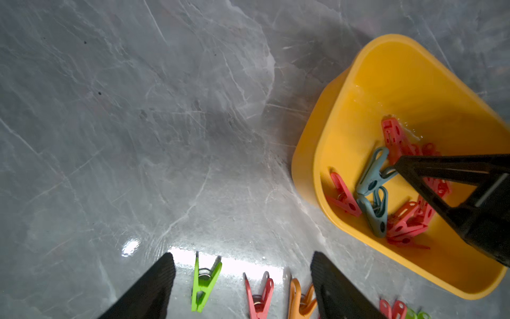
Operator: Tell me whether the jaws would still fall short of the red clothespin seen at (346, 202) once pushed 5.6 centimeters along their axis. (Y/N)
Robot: Y
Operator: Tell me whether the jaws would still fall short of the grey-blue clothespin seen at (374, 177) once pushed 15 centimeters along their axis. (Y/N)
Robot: N
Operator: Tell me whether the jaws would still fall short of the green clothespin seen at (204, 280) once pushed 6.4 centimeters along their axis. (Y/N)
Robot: N
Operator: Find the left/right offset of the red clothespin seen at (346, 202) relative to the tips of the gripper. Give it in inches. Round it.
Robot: right by 4
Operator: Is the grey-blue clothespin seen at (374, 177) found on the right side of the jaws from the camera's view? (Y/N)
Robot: Y
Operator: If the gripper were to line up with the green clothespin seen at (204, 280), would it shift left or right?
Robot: left
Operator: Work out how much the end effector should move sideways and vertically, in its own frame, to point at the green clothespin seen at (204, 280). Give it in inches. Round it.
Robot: left by 2, then down by 4
